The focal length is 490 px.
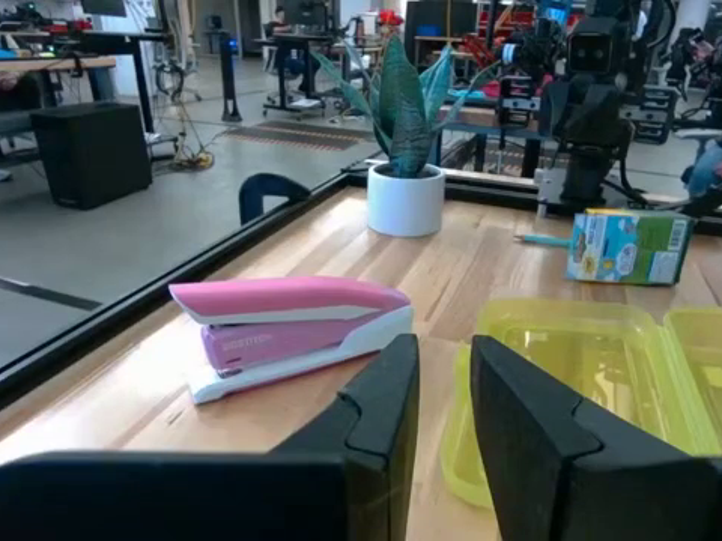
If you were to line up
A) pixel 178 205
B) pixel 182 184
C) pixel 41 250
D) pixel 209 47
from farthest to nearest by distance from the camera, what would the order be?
1. pixel 209 47
2. pixel 182 184
3. pixel 178 205
4. pixel 41 250

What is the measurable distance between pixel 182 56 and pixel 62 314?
10.128ft

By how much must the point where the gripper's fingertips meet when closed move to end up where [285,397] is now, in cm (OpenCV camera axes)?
(-7.3, 6.9, 23.9)

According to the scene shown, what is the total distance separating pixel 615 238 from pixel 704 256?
0.182 metres

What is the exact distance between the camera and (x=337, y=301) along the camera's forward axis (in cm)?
35.0

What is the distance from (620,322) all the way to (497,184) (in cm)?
39.5

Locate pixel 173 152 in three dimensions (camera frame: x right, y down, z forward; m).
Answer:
(-1.480, -0.940, 4.040)

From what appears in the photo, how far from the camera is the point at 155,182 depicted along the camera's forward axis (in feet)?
12.305

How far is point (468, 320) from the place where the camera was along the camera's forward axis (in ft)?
1.419

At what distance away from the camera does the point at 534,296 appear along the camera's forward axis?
470 mm

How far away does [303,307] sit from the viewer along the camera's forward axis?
34.0 centimetres

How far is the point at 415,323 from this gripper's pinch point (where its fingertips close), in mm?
326

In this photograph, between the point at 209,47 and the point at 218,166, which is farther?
the point at 209,47

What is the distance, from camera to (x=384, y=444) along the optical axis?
0.060 metres

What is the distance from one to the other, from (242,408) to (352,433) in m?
0.295

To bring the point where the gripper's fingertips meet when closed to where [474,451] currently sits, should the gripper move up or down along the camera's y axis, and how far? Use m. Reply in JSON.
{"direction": "down", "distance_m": 0.093}

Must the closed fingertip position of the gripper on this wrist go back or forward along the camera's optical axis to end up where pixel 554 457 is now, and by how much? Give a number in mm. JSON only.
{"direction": "back", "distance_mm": 48}

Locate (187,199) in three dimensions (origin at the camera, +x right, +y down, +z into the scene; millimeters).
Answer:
(-1157, -479, 3401)

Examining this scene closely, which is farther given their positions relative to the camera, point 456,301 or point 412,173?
point 412,173

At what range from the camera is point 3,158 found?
137.65 inches

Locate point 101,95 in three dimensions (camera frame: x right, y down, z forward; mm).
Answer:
(-1847, -1255, 3671)

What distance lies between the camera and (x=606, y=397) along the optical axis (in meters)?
0.334

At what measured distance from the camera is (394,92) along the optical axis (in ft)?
1.768

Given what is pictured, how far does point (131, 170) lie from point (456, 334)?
3.516 metres

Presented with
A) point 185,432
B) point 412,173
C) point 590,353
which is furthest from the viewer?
point 412,173

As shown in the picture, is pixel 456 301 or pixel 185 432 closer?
pixel 185 432

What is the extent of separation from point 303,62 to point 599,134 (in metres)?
4.714
